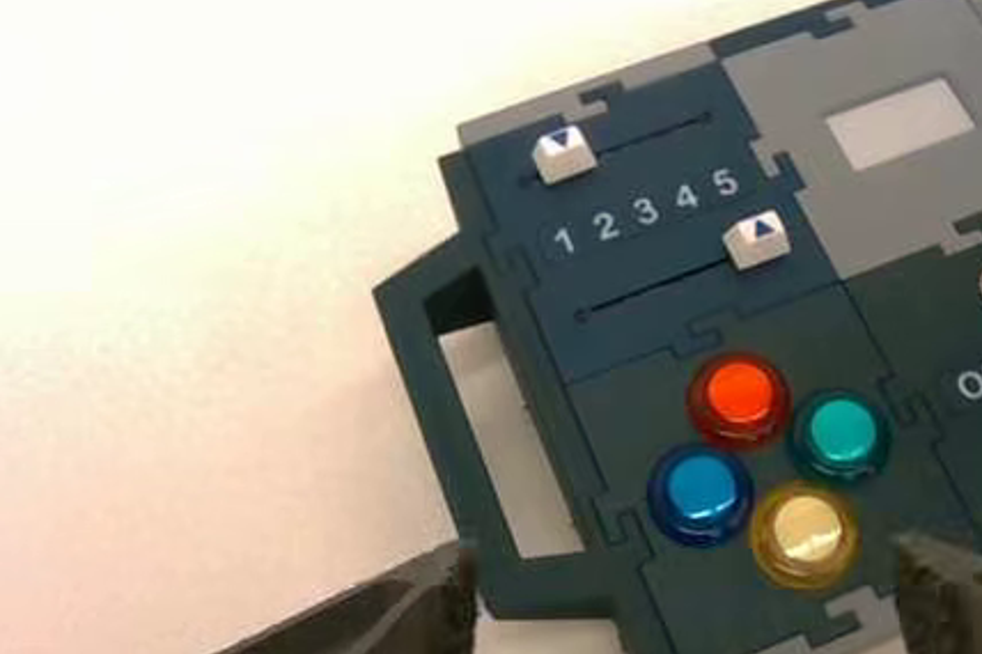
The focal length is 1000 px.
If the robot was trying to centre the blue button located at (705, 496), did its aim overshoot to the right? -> no
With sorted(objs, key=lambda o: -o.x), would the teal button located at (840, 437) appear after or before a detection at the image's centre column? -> before
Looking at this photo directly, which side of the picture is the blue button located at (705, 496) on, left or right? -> right
